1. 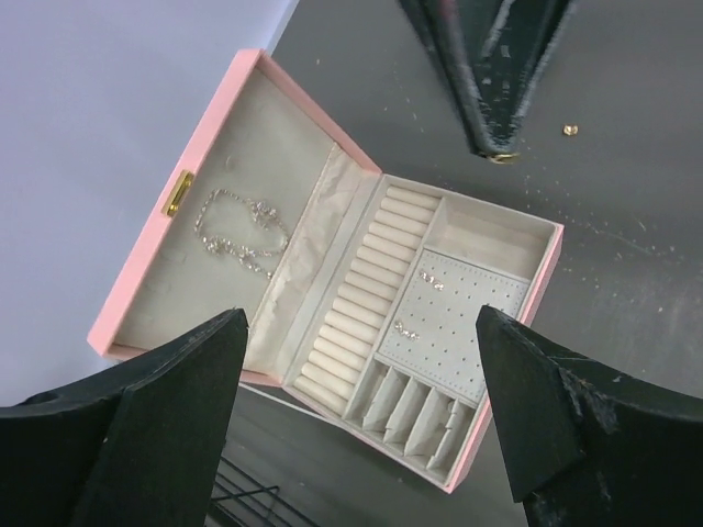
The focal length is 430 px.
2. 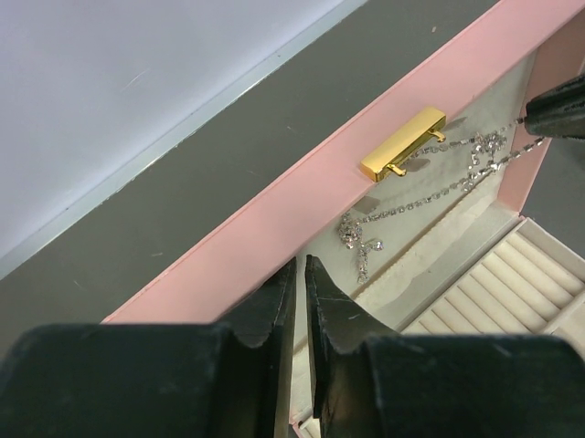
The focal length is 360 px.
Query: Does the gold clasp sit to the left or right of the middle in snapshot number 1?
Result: left
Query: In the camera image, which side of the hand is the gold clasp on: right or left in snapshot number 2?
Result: right
